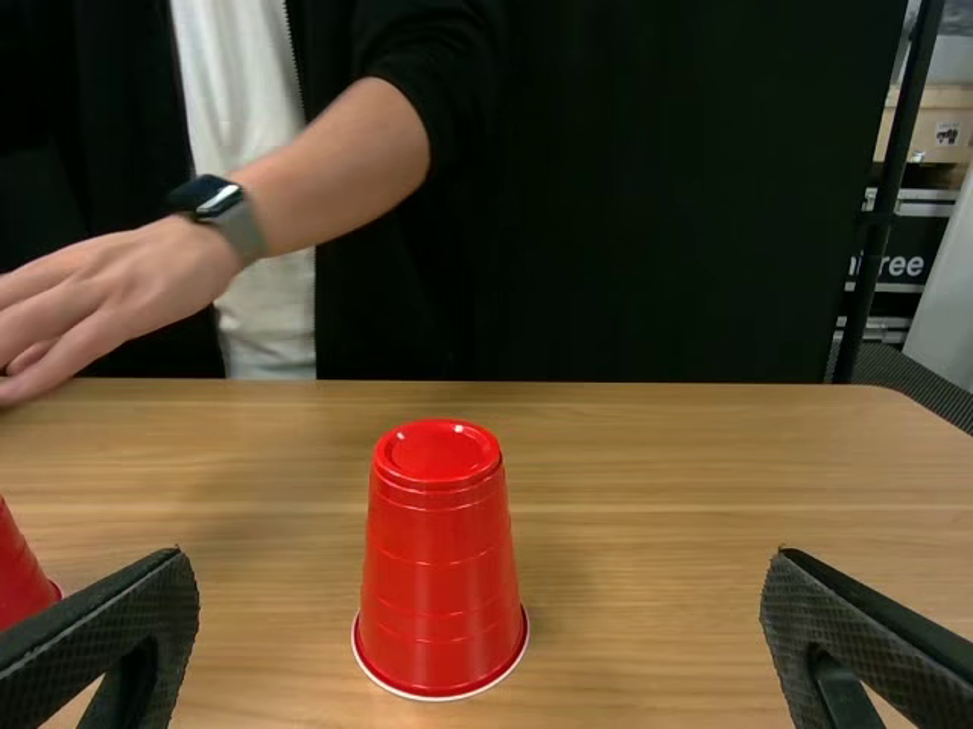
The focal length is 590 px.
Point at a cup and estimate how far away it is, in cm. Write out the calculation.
Position in the image: (441, 629)
Endpoints: (440, 419), (440, 700)
Apparent span = 700 - 419 = 281 px
Physical span ≈ 13.9 cm
Distance = focal length × physical span / apparent span = 590 × 13.9 / 281 = 29.2 cm
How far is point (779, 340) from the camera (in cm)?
86.5
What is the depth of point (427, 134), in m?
0.47
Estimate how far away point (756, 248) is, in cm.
80.9
